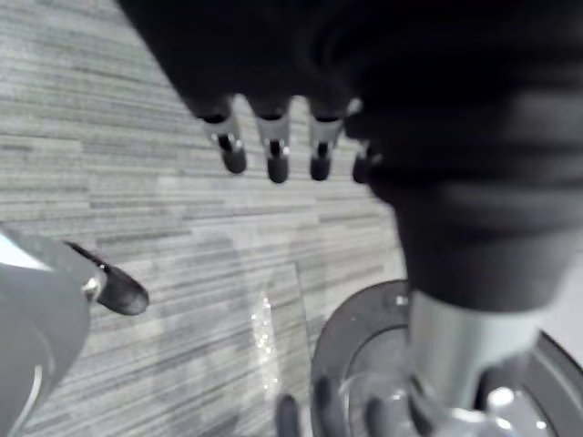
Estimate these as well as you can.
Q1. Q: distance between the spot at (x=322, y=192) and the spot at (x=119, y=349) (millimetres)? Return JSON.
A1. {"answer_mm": 696}

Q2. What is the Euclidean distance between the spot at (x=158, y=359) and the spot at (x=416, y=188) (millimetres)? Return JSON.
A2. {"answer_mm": 682}

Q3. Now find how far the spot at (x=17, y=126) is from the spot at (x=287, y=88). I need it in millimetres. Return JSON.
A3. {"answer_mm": 659}

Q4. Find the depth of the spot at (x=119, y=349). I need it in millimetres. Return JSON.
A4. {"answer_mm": 542}

